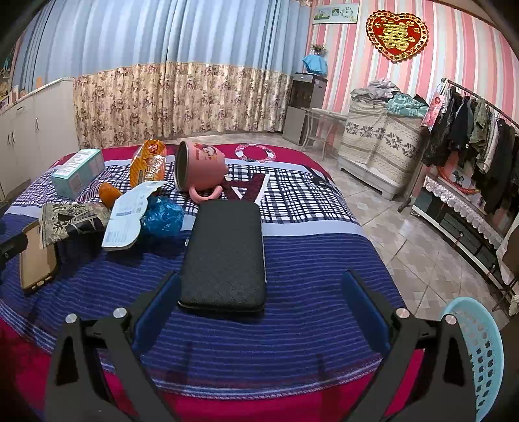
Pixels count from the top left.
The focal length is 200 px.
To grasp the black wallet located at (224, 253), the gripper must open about 8 cm.
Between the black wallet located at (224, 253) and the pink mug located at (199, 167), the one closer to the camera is the black wallet.
